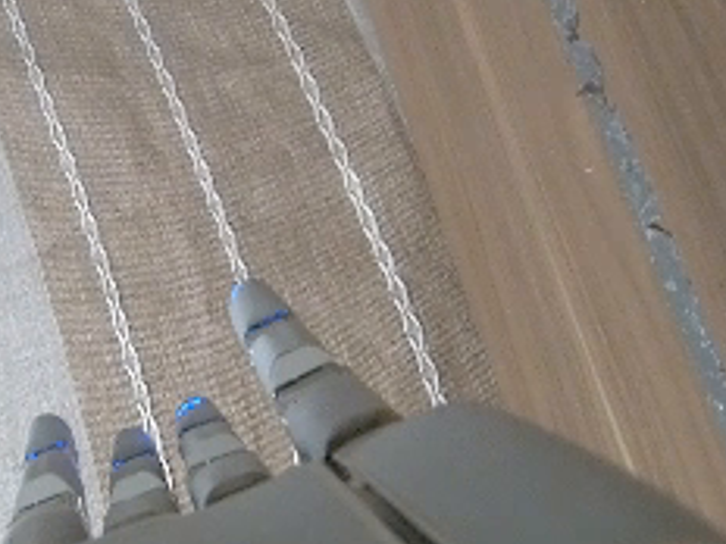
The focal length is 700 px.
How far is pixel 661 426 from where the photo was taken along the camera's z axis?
36.9cm

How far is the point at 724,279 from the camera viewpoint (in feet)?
0.99

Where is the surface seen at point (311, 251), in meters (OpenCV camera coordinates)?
(-0.044, -0.015, 0.589)

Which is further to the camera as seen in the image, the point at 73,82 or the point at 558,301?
the point at 73,82

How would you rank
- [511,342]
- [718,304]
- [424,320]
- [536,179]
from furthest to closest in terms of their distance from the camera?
[424,320] > [511,342] > [536,179] > [718,304]

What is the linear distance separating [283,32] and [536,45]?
30.9 centimetres

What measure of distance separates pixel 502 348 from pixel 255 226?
201mm

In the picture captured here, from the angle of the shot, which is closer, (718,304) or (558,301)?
(718,304)

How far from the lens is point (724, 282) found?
0.993ft

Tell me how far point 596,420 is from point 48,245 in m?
0.42

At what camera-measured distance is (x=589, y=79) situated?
1.141ft

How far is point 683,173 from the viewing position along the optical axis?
1.013ft

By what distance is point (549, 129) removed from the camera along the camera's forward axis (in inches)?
15.55

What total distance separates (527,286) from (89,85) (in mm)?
398

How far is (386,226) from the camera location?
23.64 inches

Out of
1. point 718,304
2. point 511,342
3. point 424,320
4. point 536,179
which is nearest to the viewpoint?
point 718,304

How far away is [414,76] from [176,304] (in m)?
0.23

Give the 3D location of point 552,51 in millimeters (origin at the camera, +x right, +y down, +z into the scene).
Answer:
(76, -89, 373)

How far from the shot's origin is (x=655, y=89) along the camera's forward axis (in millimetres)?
310

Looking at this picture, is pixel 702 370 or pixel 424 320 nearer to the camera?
pixel 702 370

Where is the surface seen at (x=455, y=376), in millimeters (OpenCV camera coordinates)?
(61, 73, 572)

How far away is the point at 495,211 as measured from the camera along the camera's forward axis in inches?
19.24

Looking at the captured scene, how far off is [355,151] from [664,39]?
1.099 feet
